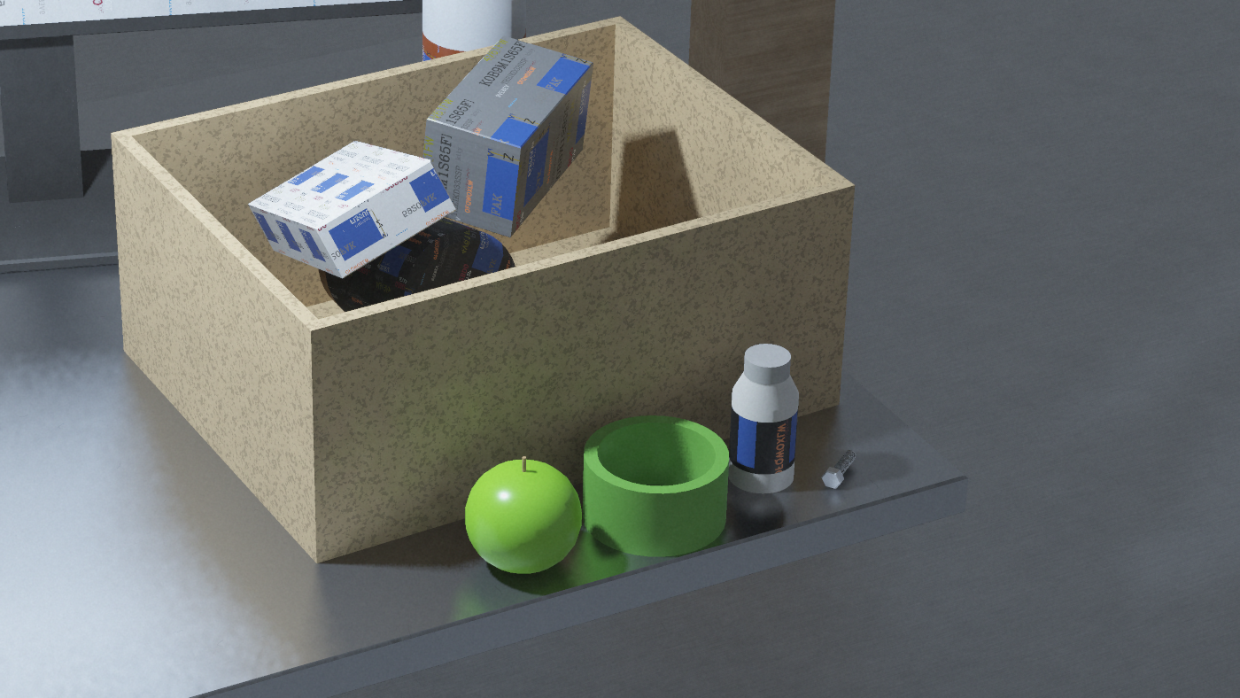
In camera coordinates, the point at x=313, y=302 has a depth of two hundred thirty-two centimetres.
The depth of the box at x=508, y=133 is two hundred fifteen centimetres.
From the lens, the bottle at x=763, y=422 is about two hundred eleven centimetres away.
